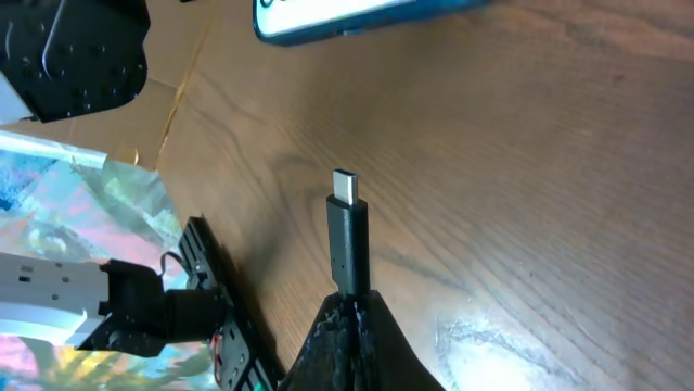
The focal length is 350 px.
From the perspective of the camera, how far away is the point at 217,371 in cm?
41.1

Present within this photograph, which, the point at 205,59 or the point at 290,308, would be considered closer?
the point at 290,308

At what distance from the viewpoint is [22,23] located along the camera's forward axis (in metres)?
0.16

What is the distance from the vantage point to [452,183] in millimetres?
273

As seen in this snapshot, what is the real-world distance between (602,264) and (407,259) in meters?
0.13

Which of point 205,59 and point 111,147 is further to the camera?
point 111,147

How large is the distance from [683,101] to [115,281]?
0.47 metres

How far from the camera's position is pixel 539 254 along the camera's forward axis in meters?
0.22

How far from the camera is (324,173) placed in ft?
1.27

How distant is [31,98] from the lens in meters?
0.18

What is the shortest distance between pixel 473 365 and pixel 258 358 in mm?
237

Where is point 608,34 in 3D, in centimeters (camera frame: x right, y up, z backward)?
(16.4, 9.9, -21.5)

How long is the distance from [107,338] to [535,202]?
0.40m

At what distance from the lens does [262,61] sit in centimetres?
54.9

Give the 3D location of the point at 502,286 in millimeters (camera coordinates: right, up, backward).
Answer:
(105, -61, -232)

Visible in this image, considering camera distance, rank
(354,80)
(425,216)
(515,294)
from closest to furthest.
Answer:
1. (515,294)
2. (425,216)
3. (354,80)

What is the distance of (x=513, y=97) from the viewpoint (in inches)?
9.89

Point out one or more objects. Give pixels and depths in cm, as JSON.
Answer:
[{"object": "charger", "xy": [347, 244], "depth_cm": 9.0}, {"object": "phone", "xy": [358, 16], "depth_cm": 7.5}]
